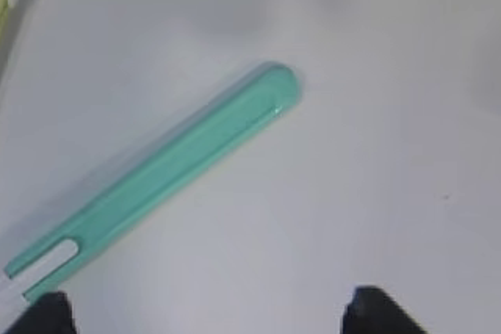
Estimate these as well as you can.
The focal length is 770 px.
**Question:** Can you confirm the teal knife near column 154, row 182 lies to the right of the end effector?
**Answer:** nope

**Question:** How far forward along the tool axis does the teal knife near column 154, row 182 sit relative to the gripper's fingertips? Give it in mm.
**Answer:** 131 millimeters

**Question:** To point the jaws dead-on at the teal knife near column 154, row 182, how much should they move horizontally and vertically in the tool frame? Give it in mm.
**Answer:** 14 millimeters left; 44 millimeters down

